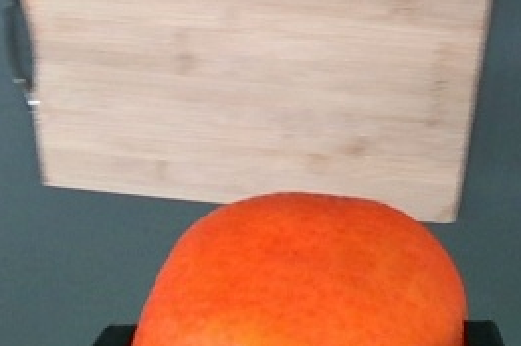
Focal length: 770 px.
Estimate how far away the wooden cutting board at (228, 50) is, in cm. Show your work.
True span ≈ 32.9 cm
Endpoints: (30, 34), (478, 72)
Apparent span = √((478 − 30)² + (72 − 34)²) = 450 px
Distance from the camera = focal length × true span ÷ apparent span = 770 × 32.9 ÷ 450 = 56.3 cm
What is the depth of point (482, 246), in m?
0.635
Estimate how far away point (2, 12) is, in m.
0.569
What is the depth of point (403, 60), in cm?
55.5
